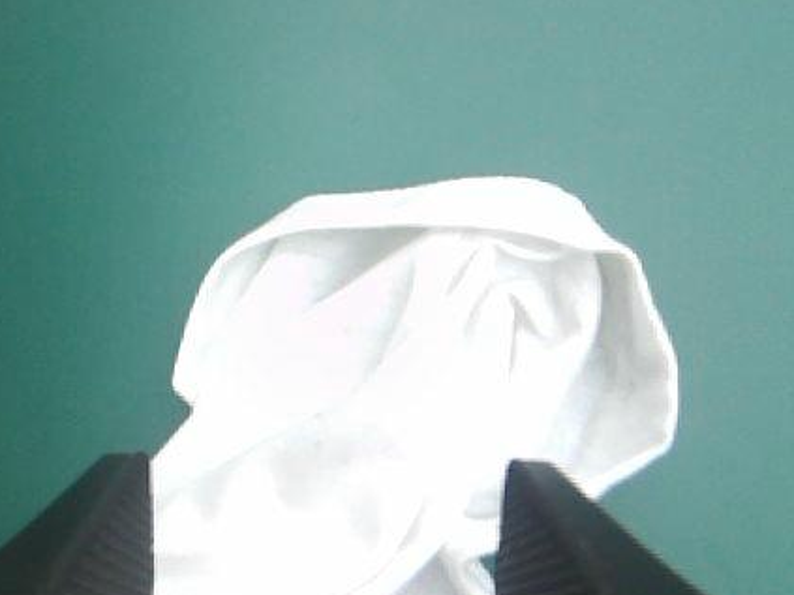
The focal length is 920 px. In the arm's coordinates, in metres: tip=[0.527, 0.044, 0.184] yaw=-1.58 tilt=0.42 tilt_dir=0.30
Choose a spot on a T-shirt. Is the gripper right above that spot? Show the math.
T-shirt: pixel (412, 344)
Going straight down, the gripper lands at: (372, 434)
Gap right in the picture ≈ 0.009 m
Gap up in the picture ≈ 0.021 m
Picture right, in the arm's axes = (cos(yaw), sin(yaw)) = (cos(-1.58), sin(-1.58)) = (-0.009, -1.000)
Picture up, in the arm's axes = (-sin(yaw), cos(yaw)) = (1.000, -0.009)
Move = gap right × picture right + gap up × picture up = 0.009 × (-0.009, -1.000) + 0.021 × (1.000, -0.009) = (0.021, -0.009) m
Goal = tip + move = (0.527, 0.044) + (0.021, -0.009) = (0.548, 0.035) m
Distance to move = √(0.021² + (-0.009)²) = 0.023 m
Lined up (within 0.02 m)? 0.023 ≥ 0.02, so no
